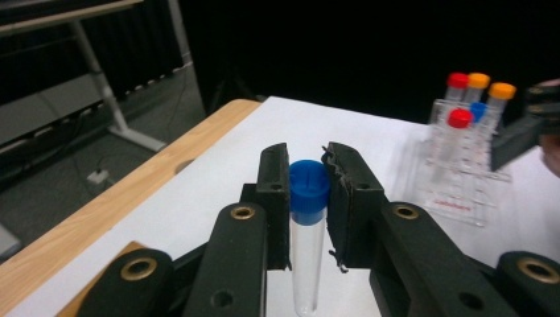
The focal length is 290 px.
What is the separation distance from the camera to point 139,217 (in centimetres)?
36.8

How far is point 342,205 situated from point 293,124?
45.2 cm

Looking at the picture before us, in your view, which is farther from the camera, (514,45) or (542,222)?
(514,45)

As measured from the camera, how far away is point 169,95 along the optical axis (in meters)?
2.151

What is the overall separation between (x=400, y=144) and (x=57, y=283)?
48.2 cm

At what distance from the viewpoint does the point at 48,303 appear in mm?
284

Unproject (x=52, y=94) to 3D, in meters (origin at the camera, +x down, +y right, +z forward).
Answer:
(-0.316, -1.114, 1.391)

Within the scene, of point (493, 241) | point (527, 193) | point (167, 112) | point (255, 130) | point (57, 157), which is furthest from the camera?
point (167, 112)

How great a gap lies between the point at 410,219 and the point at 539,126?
0.193 m

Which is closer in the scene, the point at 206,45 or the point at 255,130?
the point at 255,130

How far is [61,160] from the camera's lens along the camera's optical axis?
1.564 m

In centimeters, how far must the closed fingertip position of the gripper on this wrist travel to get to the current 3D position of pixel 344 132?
40.1

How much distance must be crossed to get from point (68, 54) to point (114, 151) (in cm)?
62.9

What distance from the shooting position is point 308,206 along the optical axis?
91 mm

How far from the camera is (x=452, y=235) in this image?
0.319 m

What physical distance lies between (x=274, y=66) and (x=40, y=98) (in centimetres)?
112.6

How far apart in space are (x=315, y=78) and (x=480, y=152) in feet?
2.931

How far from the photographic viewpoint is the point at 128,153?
1.565 meters

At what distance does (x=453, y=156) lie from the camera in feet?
1.002

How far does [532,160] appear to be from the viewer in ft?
1.340

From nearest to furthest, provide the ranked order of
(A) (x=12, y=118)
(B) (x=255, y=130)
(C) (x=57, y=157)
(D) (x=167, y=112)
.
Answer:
1. (B) (x=255, y=130)
2. (A) (x=12, y=118)
3. (C) (x=57, y=157)
4. (D) (x=167, y=112)

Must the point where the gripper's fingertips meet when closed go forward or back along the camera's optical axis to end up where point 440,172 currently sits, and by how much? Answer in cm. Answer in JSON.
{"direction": "forward", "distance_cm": 20.2}

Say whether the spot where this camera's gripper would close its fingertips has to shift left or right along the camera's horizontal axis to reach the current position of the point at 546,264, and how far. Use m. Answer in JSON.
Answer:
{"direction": "right", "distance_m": 0.041}

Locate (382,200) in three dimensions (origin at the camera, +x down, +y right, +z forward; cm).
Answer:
(1.1, 2.6, 7.4)

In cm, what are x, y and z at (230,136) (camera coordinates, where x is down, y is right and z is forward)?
(-4.0, -8.7, 50.8)

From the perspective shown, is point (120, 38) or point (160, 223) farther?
point (120, 38)

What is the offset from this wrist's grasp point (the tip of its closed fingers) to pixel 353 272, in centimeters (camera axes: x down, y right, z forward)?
(10.8, 6.5, 17.8)
